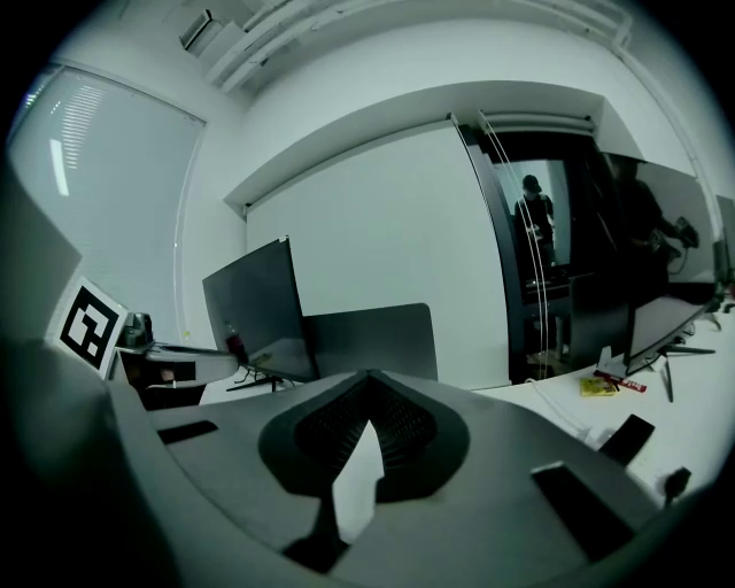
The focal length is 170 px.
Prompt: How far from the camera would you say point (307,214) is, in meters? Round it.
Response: 0.78 m

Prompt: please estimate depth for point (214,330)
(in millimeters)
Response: 621 mm

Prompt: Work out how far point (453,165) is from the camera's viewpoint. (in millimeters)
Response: 543 mm

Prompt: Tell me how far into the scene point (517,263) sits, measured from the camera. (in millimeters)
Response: 547 mm

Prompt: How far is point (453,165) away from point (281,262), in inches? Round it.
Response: 27 in

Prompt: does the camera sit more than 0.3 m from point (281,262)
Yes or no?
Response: yes

